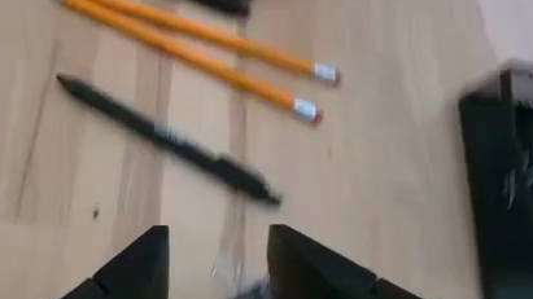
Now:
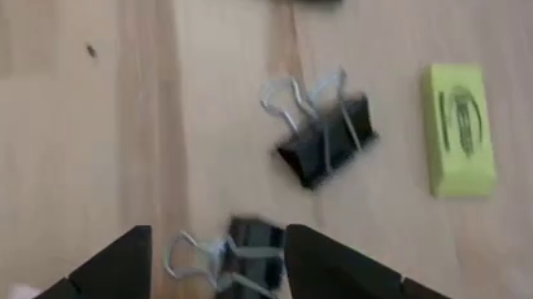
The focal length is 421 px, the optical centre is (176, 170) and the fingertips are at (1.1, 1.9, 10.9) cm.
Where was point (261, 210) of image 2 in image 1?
out of view
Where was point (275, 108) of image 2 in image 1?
[222, 276]
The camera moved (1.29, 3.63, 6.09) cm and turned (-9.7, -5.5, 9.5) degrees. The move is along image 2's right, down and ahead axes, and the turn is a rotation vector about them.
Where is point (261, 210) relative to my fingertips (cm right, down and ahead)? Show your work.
In image 1: out of view, so can't triangulate
Depth ≈ 15.2 cm
Right of the camera = (x - centre x) × depth / focal length = (261 - 176) × 15.2 / 421 = 3.1 cm
Down from the camera = (y - centre y) × depth / focal length = (210 - 170) × 15.2 / 421 = 1.4 cm
Offset = (right, down, depth) - fingertips = (3.1, 1.4, 15.2) - (1.1, 1.9, 10.9) = (2.0, -0.5, 4.3) cm
Between the fingers? no
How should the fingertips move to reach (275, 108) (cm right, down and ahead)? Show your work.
In image 1: (222, 276)
Lens distortion: small
Corrected for the turn = (222, 276) rotated by (9.7, 5.5, -9.5) degrees = (273, 192)
Shift in y = 192 - 108 = 84 px
Pixels from centre = 192 - 170 = 22 px
Depth = (focal length × move down - pixels from centre × move ahead) / shift = (421 × 3.63 - 22 × 6.09) / 84 = (1528.23 - 133.98) / 84 = 1394.25 / 84 = 16.6 cm
Right of the camera = (x - centre x) × depth / focal length = (275 - 176) × 16.6 / 421 = 3.9 cm
Down from the camera = (y - centre y) × depth / focal length = (108 - 170) × 16.6 / 421 = -2.4 cm
Offset = (right, down, depth) - fingertips = (3.9, -2.4, 16.6) - (1.1, 1.9, 10.9) = (2.8, -4.3, 5.7) cm
Between the fingers? no
